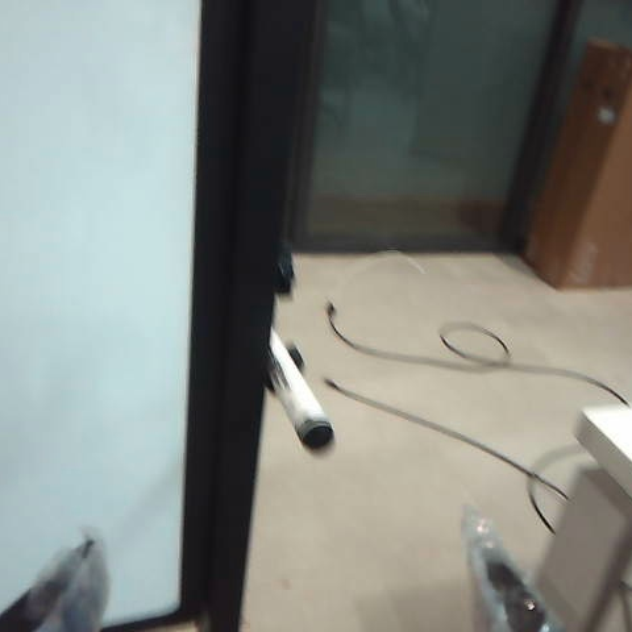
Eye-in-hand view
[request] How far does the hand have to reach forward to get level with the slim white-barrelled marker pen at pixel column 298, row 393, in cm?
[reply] 15.3 cm ahead.
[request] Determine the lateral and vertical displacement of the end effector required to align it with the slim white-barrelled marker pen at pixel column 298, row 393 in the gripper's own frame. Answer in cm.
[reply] Move 1.4 cm to the left and 9.3 cm down.
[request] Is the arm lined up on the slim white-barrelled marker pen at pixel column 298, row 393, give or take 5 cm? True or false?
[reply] False.
